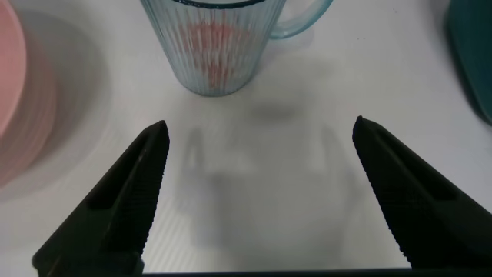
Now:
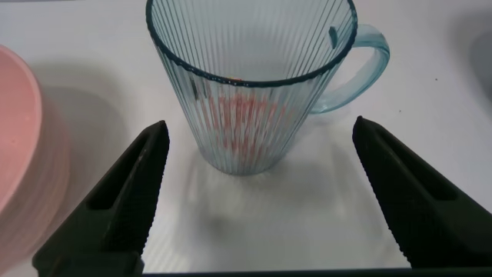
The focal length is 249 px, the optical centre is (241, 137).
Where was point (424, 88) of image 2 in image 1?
[382, 17]
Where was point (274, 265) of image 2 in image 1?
[241, 167]
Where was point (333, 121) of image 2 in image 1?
[295, 47]
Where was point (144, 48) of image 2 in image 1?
out of view
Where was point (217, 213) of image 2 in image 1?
[193, 129]
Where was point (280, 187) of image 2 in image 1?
[247, 107]
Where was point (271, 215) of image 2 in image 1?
[239, 130]
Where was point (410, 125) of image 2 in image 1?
[363, 53]
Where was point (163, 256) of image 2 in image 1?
hidden
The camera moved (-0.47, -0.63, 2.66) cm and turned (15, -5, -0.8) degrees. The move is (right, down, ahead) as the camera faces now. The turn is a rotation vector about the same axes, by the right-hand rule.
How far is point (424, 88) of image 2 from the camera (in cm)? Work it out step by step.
In image 1: (382, 17)
Lens distortion: small
Corrected for the turn = (382, 17) rotated by (-15, 5, 0.8) degrees = (400, 88)
Shift in x = 400 - 424 = -24 px
Pixels from centre = 400 - 241 = 159 px
Depth = (focal length * move right - pixels from centre * move ahead) / shift = (249 * (-0.47) - 159 * 2.66) / (-24) = (-117.03 - 422.94) / (-24) = -539.97 / (-24) = 22.5 cm
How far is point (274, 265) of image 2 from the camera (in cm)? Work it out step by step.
In image 1: (241, 167)
Lens distortion: small
Corrected for the turn = (241, 167) rotated by (-15, 5, 0.8) degrees = (263, 237)
Shift in y = 237 - 265 = -28 px
Pixels from centre = 237 - 137 = 100 px
Depth = (focal length * move down - pixels from centre * move ahead) / shift = (249 * (-0.63) - 100 * 2.66) / (-28) = (-156.87 - 266) / (-28) = -422.87 / (-28) = 15.1 cm
